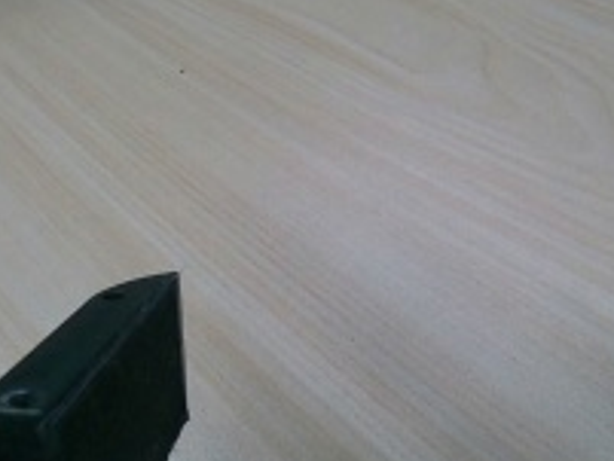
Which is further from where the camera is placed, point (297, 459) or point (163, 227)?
point (163, 227)

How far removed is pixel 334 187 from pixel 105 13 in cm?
12.1

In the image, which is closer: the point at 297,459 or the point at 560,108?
the point at 297,459

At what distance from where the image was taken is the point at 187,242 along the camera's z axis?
0.550 feet

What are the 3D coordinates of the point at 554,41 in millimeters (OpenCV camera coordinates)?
(74, -57, 195)

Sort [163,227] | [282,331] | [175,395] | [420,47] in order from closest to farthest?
[175,395], [282,331], [163,227], [420,47]

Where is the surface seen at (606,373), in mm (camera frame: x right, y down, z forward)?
(60, 29, 128)

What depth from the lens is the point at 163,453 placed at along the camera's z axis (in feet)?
0.288

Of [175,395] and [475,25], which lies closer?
[175,395]

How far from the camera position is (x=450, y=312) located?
0.143m

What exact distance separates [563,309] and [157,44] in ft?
0.509

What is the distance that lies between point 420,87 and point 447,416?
101 millimetres

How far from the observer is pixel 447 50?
0.200 metres

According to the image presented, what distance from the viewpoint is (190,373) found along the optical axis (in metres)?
0.144

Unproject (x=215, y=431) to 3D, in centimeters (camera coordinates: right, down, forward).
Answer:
(-1.8, 4.1, 13.4)

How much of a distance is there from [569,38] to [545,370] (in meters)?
0.112

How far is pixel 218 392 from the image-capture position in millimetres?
140

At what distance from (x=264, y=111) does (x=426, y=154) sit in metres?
0.050

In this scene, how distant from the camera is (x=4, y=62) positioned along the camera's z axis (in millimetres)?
230

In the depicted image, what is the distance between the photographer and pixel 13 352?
15.5cm

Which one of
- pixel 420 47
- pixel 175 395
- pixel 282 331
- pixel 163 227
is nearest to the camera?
pixel 175 395

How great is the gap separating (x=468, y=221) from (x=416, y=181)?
18mm

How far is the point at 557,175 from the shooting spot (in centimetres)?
16.2
